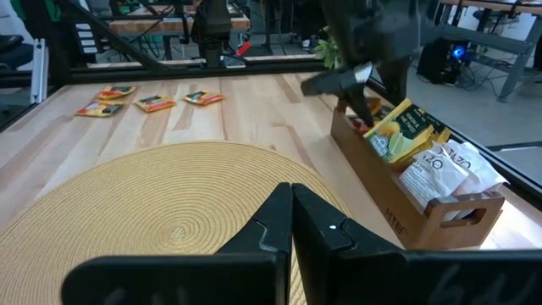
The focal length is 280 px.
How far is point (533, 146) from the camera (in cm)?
208.8
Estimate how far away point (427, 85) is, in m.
3.276
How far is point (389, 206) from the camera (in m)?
0.291
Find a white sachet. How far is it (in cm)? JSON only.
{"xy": [432, 178], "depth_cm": 25.5}
